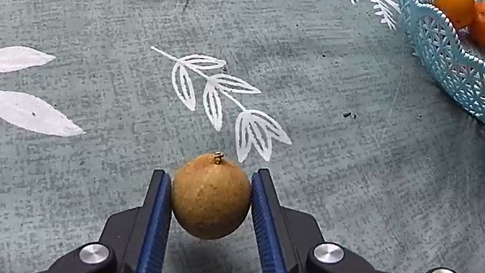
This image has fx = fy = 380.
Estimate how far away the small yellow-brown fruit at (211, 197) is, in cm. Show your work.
Physical size ≈ 2.5 cm
Opposite edges: (192, 160), (230, 233)
Apparent size = √((230 − 192)² + (233 − 160)²) = 82 px
Depth = focal length × physical size ÷ apparent size = 380 × 2.5 ÷ 82 = 11.6 cm
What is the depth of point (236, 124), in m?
0.170
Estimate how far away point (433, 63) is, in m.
0.204
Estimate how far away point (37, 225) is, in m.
0.121
